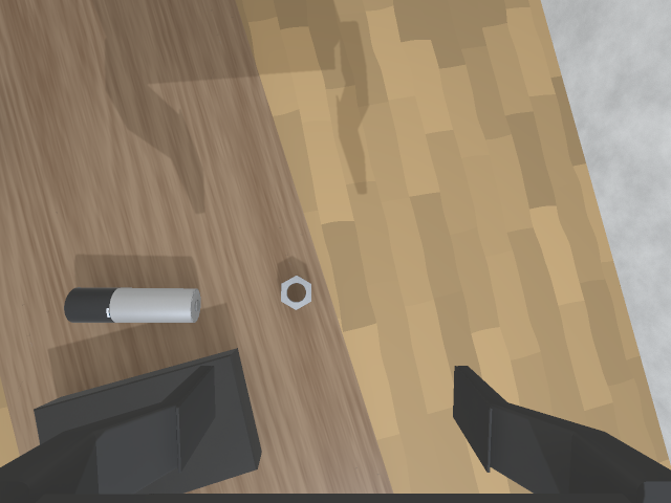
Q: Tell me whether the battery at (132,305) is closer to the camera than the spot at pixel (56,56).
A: yes
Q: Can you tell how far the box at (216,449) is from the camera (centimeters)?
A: 19.3 centimeters
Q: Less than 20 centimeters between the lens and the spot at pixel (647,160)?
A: no
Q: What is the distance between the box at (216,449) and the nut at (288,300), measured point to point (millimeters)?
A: 92 millimeters
